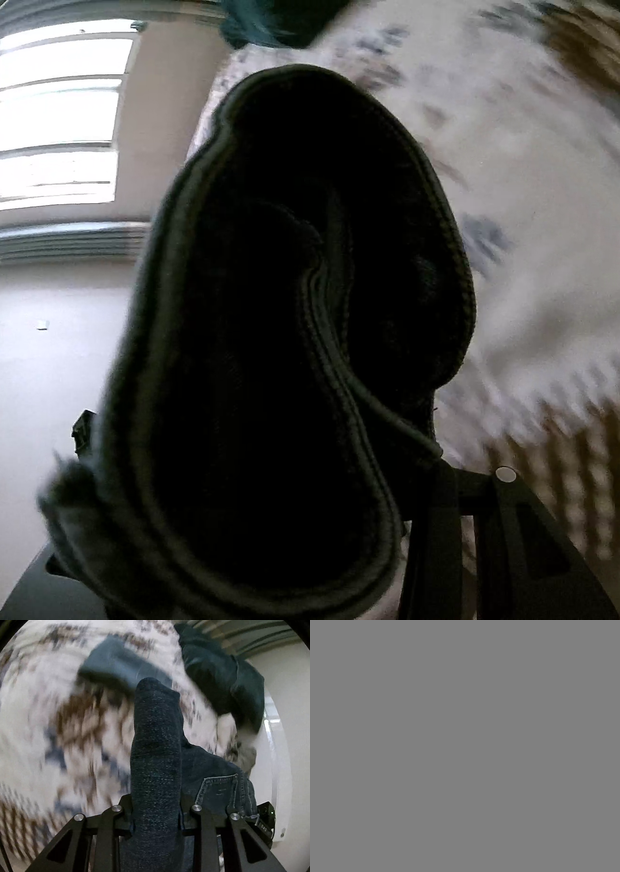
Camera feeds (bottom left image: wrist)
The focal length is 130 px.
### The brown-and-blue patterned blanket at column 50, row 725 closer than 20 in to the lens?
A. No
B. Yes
B

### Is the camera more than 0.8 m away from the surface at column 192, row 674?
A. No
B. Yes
A

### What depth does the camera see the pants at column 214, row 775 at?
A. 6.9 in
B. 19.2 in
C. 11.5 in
A

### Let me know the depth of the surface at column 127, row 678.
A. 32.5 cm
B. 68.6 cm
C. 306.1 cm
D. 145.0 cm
A

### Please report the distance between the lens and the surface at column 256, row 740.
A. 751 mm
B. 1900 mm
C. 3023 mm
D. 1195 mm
A

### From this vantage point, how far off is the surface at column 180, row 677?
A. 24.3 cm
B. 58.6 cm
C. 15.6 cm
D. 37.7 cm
B

